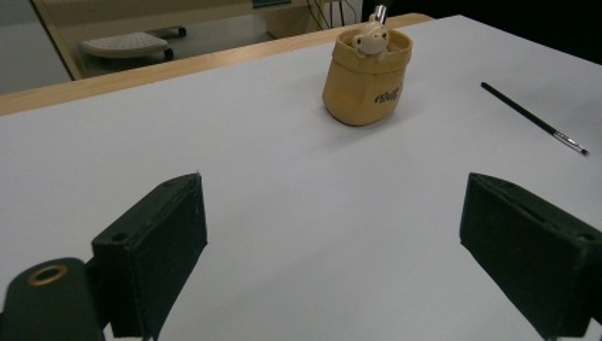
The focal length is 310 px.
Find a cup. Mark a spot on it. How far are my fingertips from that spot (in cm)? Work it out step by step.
Where the fingertips would meet: pixel (327, 190), depth ≈ 11.4 cm
Cup: pixel (367, 78), depth ≈ 29.0 cm
Ahead = object depth - fingertip depth = 29.0 - 11.4 = 17.6 cm
Right of the fingertips ≈ 5.2 cm
Down from the fingertips ≈ -9.4 cm
Distance = √(ahead² + right² + down²) = √(17.6² + 5.2² + (-9.4)²) = 20.6 cm
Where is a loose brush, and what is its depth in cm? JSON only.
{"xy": [533, 120], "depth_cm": 34.6}
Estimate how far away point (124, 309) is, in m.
0.064
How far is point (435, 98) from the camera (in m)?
0.376
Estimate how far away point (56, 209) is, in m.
0.234
